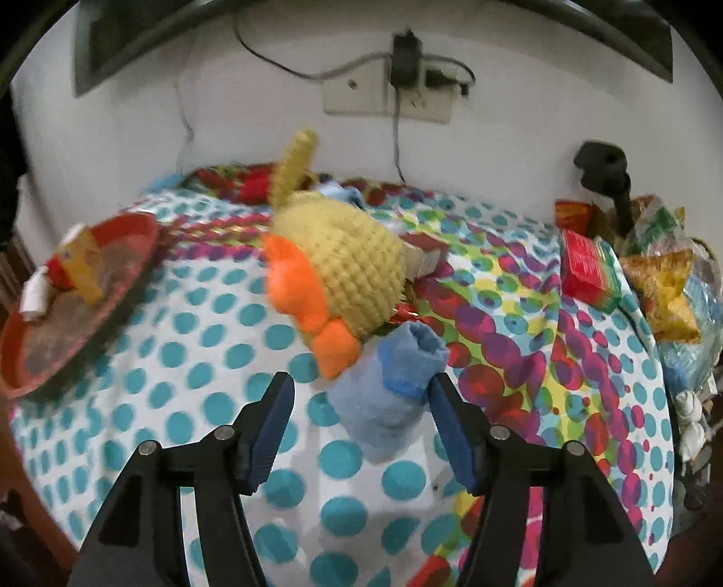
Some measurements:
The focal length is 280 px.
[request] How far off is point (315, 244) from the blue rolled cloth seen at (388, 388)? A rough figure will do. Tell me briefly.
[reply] Just about 8 cm.
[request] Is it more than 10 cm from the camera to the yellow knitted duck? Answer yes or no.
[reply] yes
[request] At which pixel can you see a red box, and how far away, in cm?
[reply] (587, 267), 23 cm
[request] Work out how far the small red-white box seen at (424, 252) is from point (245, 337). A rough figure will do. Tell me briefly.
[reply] Approximately 15 cm.
